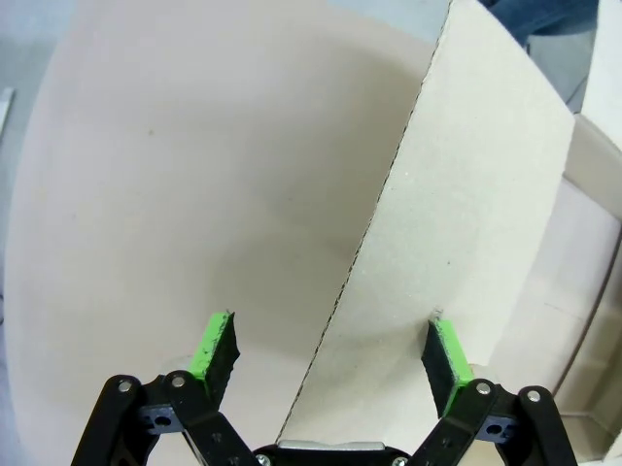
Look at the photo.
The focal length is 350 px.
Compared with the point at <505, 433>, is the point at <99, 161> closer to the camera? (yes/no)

No

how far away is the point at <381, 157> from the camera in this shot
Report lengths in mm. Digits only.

266

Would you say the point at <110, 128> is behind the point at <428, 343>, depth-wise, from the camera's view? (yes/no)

Yes

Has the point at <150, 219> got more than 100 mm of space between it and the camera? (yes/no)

Yes

